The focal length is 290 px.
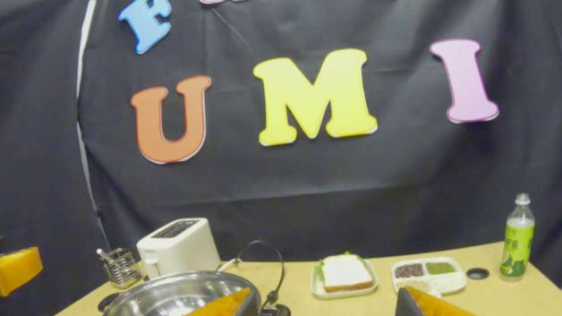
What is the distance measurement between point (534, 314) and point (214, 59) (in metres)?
1.124

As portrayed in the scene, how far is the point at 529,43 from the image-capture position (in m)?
0.619

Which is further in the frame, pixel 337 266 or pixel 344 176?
pixel 344 176

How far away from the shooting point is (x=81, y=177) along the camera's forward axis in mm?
871

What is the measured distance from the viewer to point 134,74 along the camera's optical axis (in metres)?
0.907

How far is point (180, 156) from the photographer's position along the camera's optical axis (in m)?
0.912

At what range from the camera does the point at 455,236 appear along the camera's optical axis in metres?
0.752

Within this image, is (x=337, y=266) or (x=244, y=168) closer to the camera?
(x=337, y=266)

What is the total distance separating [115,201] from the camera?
0.915 m

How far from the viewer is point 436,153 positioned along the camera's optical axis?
2.486 ft

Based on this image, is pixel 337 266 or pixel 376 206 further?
pixel 376 206

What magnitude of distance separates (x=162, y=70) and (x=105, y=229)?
2.242 ft

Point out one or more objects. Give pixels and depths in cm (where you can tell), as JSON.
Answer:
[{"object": "pot", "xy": [170, 302]}, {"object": "divided tray", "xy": [430, 272], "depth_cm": 53.2}, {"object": "sandwich plate", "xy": [344, 275], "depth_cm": 57.6}, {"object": "bottle", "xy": [516, 237], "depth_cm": 39.8}]

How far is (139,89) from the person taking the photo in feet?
2.981

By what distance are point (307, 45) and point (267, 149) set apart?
39.5 cm

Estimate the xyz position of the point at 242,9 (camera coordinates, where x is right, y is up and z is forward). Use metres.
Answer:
(-0.152, 0.580, 0.868)

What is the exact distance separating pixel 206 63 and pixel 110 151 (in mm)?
486

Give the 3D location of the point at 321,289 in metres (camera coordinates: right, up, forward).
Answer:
(0.082, -0.327, 0.568)
